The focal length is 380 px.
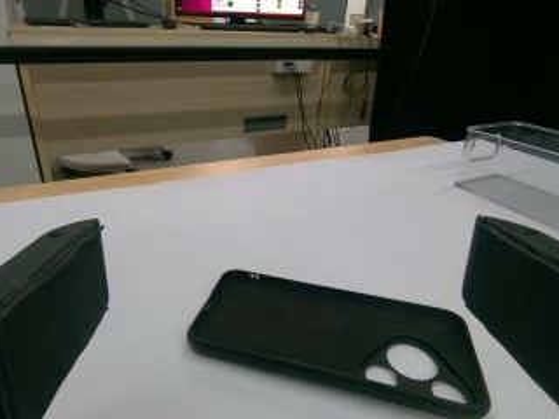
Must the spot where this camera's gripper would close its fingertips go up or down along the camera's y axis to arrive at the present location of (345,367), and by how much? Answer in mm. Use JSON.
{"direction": "down", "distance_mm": 84}

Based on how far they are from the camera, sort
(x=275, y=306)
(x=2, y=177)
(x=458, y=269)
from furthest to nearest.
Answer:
(x=2, y=177) → (x=458, y=269) → (x=275, y=306)

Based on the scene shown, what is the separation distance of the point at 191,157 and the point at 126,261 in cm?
200.1

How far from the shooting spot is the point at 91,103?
1.28 metres

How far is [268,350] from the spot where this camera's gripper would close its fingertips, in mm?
138

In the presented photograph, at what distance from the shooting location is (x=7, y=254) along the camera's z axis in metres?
0.29

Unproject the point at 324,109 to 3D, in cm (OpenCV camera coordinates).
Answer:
(20.3, -46.7, 178.8)

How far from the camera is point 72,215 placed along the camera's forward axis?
35.4 centimetres

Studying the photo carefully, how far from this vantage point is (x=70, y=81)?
1.21 metres

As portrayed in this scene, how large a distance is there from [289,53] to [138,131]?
634 millimetres

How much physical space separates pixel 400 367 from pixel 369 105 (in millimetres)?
1797

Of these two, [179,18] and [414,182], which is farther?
[179,18]

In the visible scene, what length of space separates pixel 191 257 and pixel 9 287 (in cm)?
25.7

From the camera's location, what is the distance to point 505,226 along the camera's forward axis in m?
0.09

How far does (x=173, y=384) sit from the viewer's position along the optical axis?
0.660 ft

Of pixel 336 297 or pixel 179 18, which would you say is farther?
pixel 179 18

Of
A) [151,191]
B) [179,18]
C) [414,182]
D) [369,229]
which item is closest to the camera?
[369,229]

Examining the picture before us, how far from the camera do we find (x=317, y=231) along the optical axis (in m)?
0.37

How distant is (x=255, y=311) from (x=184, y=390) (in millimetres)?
73

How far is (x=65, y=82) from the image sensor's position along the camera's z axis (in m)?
1.21

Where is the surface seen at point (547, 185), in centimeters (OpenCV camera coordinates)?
(27.1, -2.4, 40.8)

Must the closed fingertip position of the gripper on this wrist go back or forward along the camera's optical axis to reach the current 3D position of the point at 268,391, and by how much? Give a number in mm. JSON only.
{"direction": "forward", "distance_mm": 91}

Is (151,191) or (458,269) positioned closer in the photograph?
(458,269)

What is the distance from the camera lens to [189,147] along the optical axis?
7.691 feet

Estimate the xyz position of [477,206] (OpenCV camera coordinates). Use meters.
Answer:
(0.221, -0.003, 0.445)

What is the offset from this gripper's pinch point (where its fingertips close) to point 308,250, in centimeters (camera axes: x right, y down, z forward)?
(2.5, 2.8, 22.2)

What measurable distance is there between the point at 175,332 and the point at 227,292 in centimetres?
5.0
